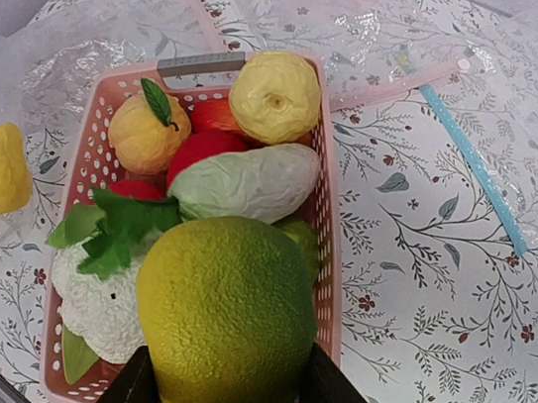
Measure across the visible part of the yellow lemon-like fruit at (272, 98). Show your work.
Real size: about 6.3 cm
Edge pixels: (229, 98), (320, 98)
Size in pixels = 320 - 229 = 91 px
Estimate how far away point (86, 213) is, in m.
0.173
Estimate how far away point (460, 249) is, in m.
0.257
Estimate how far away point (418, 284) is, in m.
0.255
